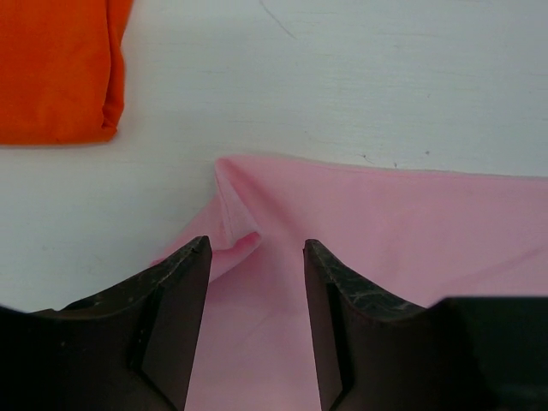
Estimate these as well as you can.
The distance between the lens and the spot at (26, 36) is 193 millimetres.
The picture puts the spot at (315, 19) at a depth of 205 millimetres.
In this image, the spot at (269, 163) is behind the spot at (139, 379) by roughly 131 millimetres.
The depth of the spot at (200, 222) is 199 millimetres.
Along the camera's viewing axis, the spot at (175, 380) is 95 millimetres out.
The camera sees the spot at (484, 83) at a depth of 198 millimetres.
